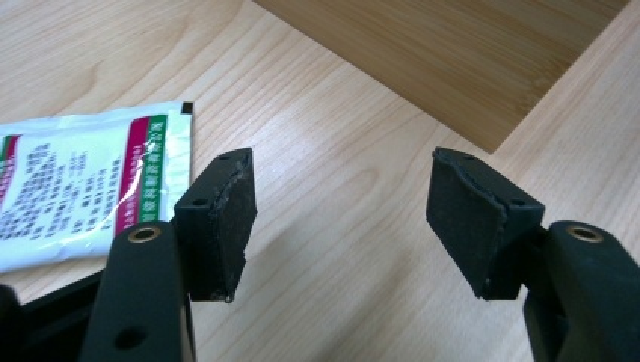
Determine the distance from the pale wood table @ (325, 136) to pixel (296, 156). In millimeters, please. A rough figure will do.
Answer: 15
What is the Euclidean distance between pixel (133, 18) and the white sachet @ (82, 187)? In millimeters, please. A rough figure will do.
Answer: 102
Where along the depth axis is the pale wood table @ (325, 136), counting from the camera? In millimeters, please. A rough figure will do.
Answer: 136
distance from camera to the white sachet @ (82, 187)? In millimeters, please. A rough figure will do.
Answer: 117
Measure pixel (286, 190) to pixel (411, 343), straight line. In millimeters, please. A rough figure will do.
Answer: 67
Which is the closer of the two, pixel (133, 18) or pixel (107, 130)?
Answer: pixel (107, 130)
